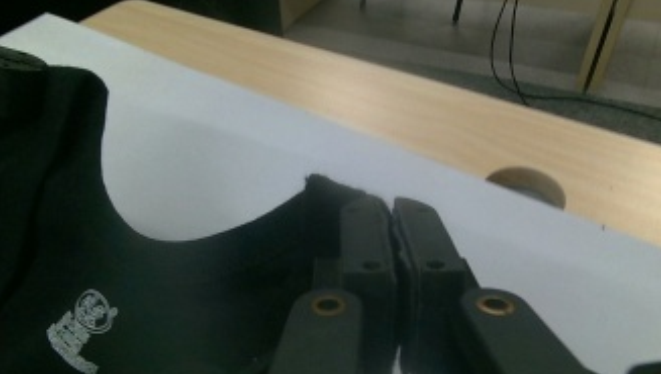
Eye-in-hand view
So how far away from us is pixel (619, 110) in this picture? No need to be exact. Spell it out.
One hundred twenty-six centimetres

So how far away from us is pixel (59, 144) in this picture? No need to be exact. Spell it out.
Nineteen centimetres

So how far away from us is pixel (356, 87) in this picture? No need to be exact. Spell it out.
Thirty-seven centimetres

So how far away from us is pixel (271, 81) in this picture? No need to be exact. Spell it out.
Forty centimetres

So how far away from us is pixel (273, 154) in this picture? No need to be exact. Spell it out.
Thirty centimetres

